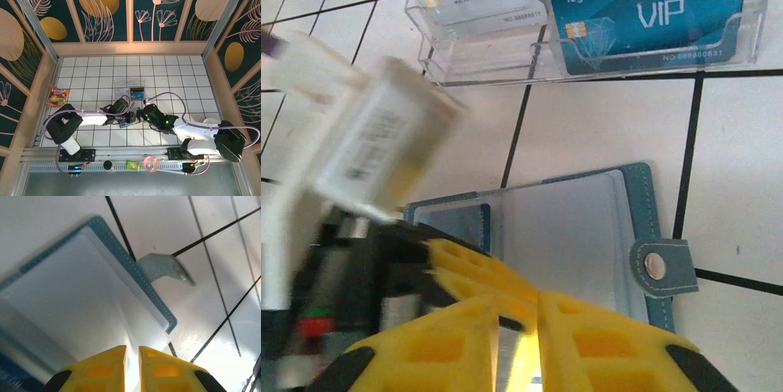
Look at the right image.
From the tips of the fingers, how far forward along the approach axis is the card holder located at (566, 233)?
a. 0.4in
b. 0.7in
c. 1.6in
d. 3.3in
d
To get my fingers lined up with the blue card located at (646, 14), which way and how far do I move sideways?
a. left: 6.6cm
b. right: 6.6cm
b
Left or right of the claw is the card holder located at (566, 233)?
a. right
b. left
a
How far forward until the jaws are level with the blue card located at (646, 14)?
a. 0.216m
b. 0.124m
b
